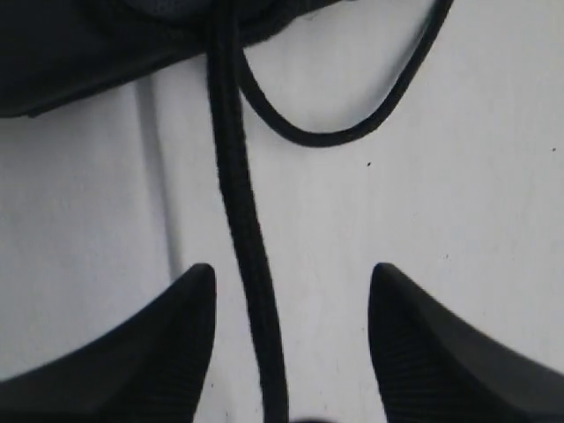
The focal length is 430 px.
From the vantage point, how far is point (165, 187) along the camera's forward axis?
0.632 feet

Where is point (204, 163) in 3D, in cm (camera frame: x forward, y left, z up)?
(19.7, 3.5, 1.4)

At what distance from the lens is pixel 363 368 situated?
0.867 ft

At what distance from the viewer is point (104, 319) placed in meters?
0.195

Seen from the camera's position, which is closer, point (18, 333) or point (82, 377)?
point (82, 377)

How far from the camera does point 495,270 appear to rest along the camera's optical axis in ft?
0.966

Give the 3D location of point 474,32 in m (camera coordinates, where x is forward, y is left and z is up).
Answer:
(0.242, -0.107, 0.090)

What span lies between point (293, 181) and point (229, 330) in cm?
8.2

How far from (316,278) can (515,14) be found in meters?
0.189

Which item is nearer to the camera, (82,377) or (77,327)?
(82,377)

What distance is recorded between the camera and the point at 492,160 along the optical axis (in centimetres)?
27.0

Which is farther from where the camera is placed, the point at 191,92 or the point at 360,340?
the point at 360,340

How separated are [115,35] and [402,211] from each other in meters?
0.181

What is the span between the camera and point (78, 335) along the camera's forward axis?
7.56 inches

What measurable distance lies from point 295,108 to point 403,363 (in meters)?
0.140

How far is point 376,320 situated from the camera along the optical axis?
11.2 cm

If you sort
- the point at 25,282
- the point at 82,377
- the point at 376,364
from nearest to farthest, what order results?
the point at 82,377
the point at 376,364
the point at 25,282

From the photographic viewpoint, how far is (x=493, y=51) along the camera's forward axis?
251 mm

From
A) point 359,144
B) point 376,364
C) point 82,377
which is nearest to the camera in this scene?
point 82,377

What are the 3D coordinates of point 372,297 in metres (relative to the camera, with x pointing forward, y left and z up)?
(0.116, -0.024, -0.028)

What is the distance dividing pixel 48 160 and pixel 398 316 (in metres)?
0.146

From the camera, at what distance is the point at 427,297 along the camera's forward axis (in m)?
0.097

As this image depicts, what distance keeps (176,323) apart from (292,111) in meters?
0.142
